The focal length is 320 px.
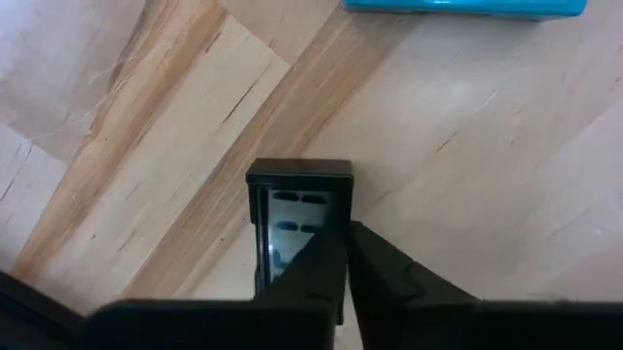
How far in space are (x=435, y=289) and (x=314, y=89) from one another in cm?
6.7

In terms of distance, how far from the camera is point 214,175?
113mm

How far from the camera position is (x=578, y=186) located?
0.108m

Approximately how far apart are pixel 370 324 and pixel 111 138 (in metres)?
0.104

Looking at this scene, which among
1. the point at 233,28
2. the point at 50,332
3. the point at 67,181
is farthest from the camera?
the point at 50,332

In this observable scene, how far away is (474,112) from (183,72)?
94 mm

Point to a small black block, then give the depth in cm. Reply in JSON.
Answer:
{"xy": [297, 208], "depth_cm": 9.7}

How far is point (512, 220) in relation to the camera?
0.374ft

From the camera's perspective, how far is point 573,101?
98 millimetres

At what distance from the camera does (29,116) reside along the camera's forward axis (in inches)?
4.26

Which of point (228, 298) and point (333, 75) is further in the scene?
point (228, 298)

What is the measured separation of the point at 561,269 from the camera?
121mm

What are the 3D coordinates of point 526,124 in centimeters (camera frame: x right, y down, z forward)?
(6.8, -1.7, 10.1)

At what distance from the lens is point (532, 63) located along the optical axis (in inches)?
3.70

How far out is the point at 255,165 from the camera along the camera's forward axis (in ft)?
0.332

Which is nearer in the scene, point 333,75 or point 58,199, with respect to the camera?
point 333,75

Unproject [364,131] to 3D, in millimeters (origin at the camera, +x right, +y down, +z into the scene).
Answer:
(17, -15, 104)

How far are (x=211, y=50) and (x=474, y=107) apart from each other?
85 mm
